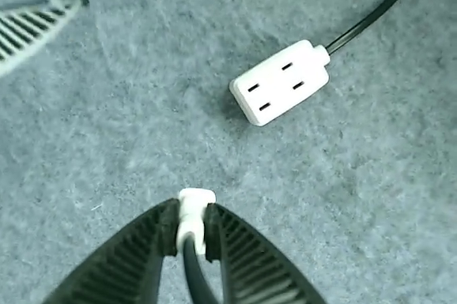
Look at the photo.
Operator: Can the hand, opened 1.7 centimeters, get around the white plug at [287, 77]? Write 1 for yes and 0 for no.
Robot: 0
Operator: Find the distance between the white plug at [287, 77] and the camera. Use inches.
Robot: 7.6 inches
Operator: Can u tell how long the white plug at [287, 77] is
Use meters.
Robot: 0.059 meters
